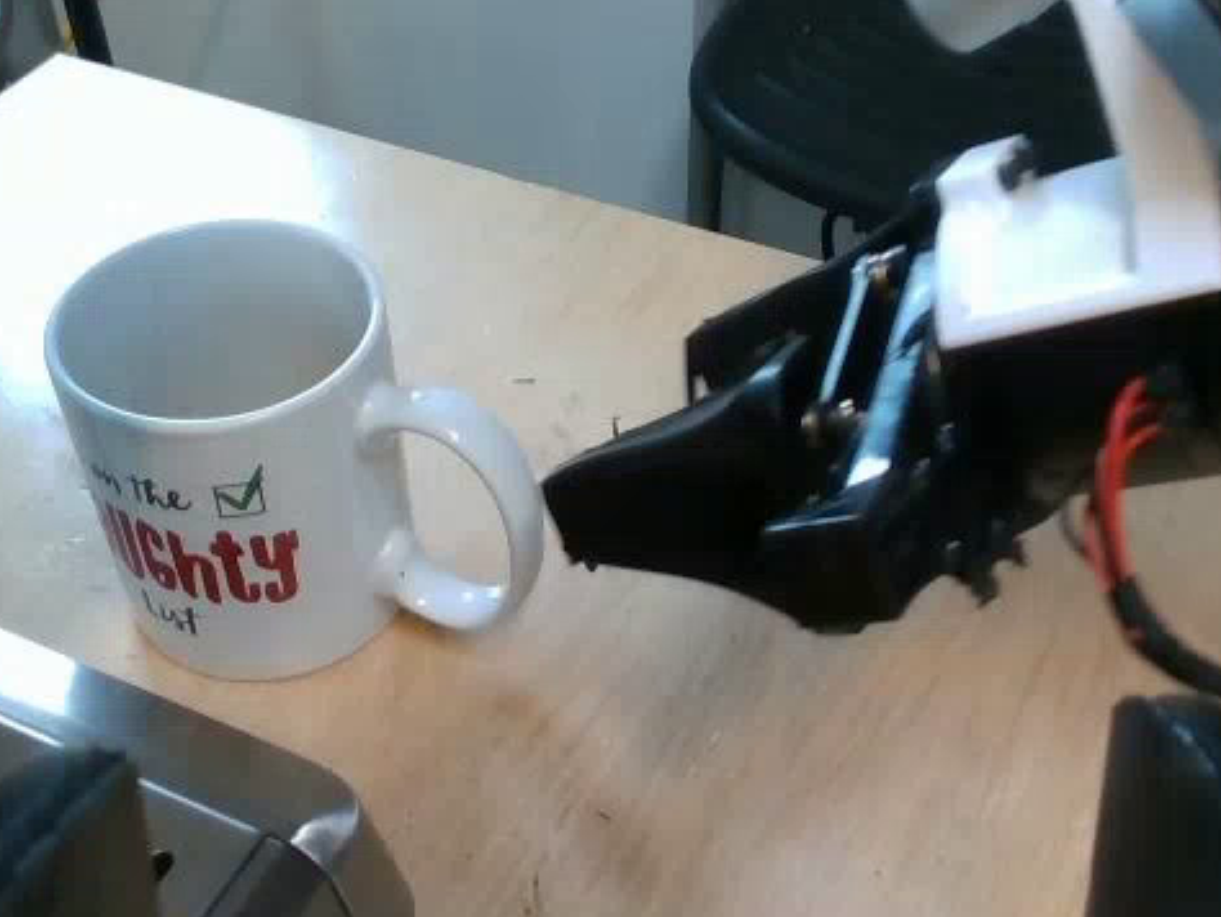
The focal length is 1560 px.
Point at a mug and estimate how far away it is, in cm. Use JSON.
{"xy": [222, 449], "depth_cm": 35.1}
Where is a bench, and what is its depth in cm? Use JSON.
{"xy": [766, 810], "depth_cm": 38.5}
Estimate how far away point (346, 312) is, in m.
0.400
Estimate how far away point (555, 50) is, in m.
1.279
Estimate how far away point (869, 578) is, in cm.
25.2
